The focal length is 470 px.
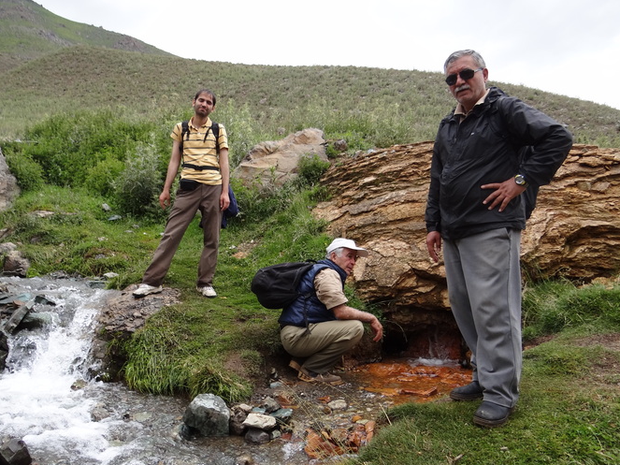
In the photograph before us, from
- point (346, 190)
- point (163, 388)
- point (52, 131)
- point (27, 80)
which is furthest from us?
point (27, 80)

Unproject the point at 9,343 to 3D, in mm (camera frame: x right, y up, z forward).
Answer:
(-3236, -1199, 4975)

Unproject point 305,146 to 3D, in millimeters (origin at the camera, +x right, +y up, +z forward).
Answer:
(-106, 1862, 10155)

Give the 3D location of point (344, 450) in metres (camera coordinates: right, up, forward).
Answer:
(0.24, -1.53, 3.33)

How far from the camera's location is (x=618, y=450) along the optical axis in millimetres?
2562

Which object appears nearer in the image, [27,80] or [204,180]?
[204,180]

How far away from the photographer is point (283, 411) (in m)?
3.96

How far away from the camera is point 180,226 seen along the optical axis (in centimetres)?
594

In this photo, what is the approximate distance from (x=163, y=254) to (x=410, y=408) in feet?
12.3

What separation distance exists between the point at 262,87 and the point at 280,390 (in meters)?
31.9

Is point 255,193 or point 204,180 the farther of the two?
point 255,193

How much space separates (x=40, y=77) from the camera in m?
37.6

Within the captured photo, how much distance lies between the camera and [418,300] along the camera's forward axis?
19.9 feet

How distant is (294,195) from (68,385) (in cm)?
517

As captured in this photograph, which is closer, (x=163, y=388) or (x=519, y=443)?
(x=519, y=443)

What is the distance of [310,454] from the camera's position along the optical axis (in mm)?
3379

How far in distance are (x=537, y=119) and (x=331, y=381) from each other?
314 cm

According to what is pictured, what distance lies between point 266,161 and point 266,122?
12312 millimetres

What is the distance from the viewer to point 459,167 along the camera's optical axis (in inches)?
125

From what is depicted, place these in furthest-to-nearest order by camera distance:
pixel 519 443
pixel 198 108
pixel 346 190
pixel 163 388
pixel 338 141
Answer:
pixel 338 141
pixel 346 190
pixel 198 108
pixel 163 388
pixel 519 443

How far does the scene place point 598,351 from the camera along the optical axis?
3.97 meters

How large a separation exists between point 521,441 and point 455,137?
6.38 feet

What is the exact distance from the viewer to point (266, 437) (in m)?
3.60
